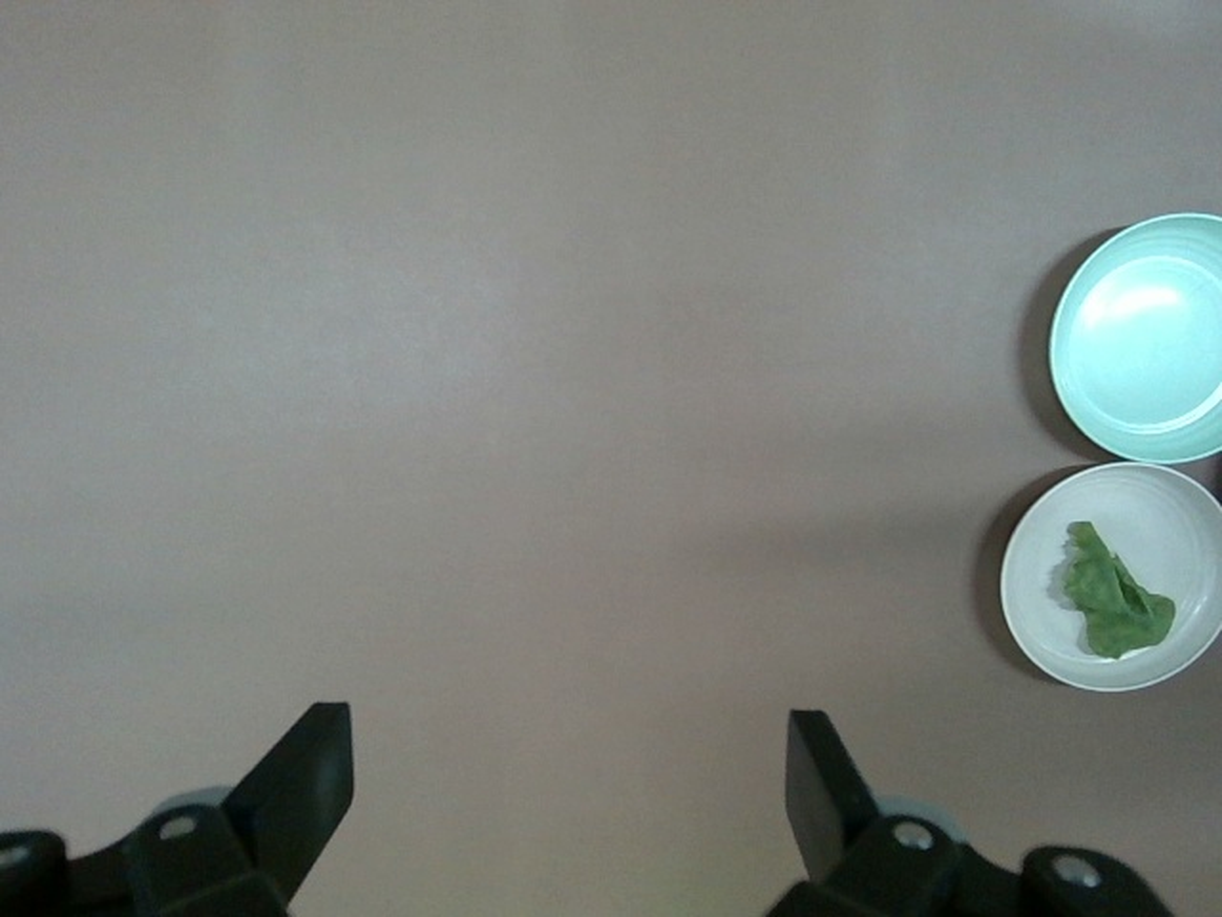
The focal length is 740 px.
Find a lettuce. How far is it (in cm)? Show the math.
Location: (1116, 595)
Endpoints: (1063, 560), (1149, 644)
Apparent span = sqrt((1149 - 1063)**2 + (644 - 560)**2) = 120 px
Real span ~ 9.8 cm
Depth = focal length * real span / apparent span = 740 * 9.8 / 120 = 60.4 cm
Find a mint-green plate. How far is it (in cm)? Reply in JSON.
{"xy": [1146, 333], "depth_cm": 60.4}
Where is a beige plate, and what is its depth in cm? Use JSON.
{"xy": [1030, 604], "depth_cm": 63.4}
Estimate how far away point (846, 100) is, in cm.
59.1
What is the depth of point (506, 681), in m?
0.659
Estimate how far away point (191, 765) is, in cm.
67.3
